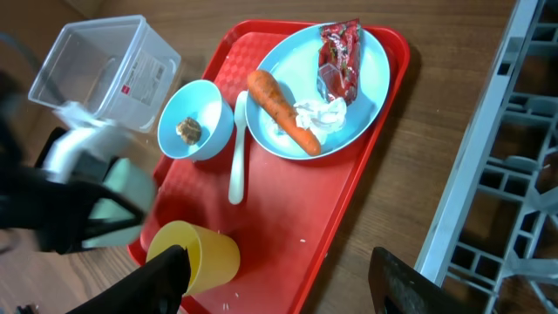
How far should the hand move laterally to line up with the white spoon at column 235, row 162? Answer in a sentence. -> The side offset from the fingertips to the white spoon at column 235, row 162 works out to 5.6 centimetres to the left.
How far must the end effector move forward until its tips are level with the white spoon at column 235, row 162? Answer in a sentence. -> Depth-wise, along the approach, the white spoon at column 235, row 162 lies in front of the fingers by 26.8 centimetres.
